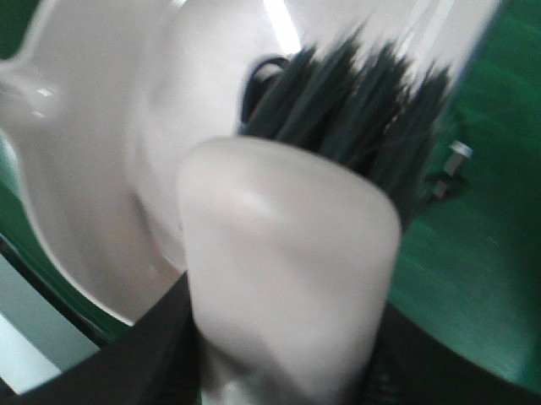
Q1. How far does the point at (499, 258) lie from the point of view of this shot, in mm? Roughly is fine. Use a full sentence.
A1. The distance from the camera to the point at (499, 258) is 203mm.

Q2. What is the depth value of the point at (26, 356), in mm? Roughly is fine. Use a full sentence.
A2. Looking through the camera, the point at (26, 356) is about 287mm away.

Q3. Tell me the distance between the camera and the point at (182, 257). Report lengths in mm. Roughly is fine. Use a full sentence.
A3. In this image, the depth of the point at (182, 257) is roughly 264mm.

Q4. Is the point at (85, 375) further away from the camera than the point at (59, 224)?
A4. no

Q5. depth from camera for the point at (492, 186)
Report lengths in mm. Roughly is fine. Use a full sentence.
A5. Seen from the camera, the point at (492, 186) lies at a depth of 196mm.

